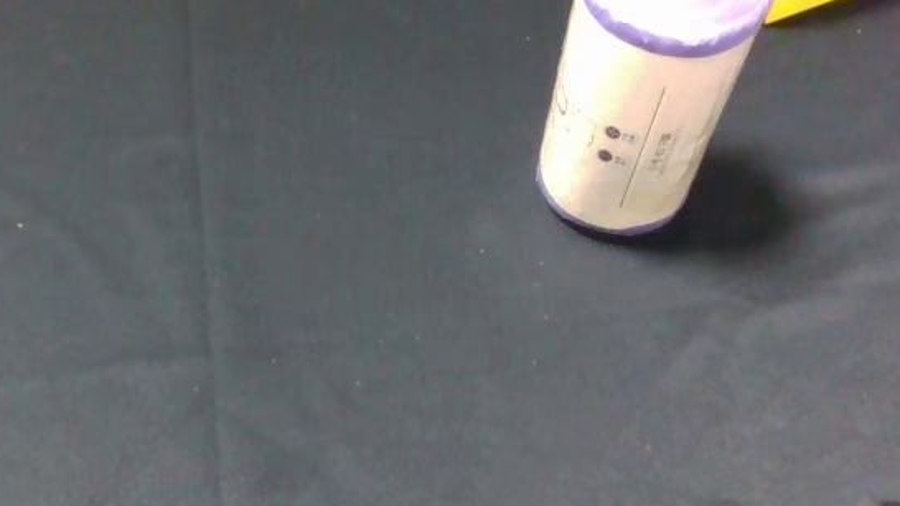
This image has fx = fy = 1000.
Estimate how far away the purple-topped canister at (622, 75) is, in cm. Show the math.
Physical span ~ 6.1 cm
Endpoints: (560, 60), (726, 100)
Apparent span = sqrt((726 - 560)**2 + (100 - 60)**2) = 171 px
Distance from the camera = focal length * physical span / apparent span = 1000 * 6.1 / 171 = 35.7 cm
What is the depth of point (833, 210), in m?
0.440
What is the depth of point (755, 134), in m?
0.462
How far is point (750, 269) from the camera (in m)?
0.423
